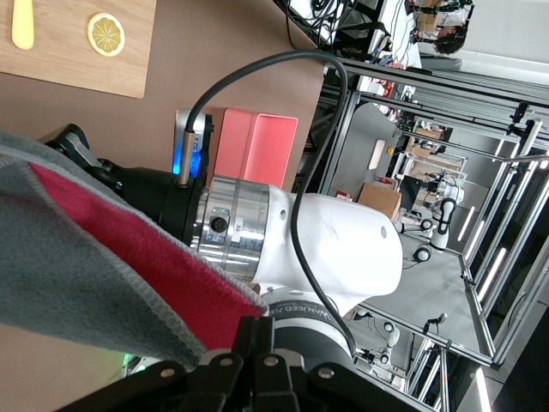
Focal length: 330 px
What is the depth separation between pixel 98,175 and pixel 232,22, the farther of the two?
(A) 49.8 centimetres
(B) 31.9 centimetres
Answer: A
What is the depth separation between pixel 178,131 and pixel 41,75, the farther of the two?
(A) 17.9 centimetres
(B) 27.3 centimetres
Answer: A
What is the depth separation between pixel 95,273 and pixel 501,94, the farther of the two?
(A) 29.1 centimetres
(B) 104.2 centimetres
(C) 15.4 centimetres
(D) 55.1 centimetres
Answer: B
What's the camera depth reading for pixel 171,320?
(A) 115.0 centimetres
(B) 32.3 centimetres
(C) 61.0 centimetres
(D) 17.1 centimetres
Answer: D
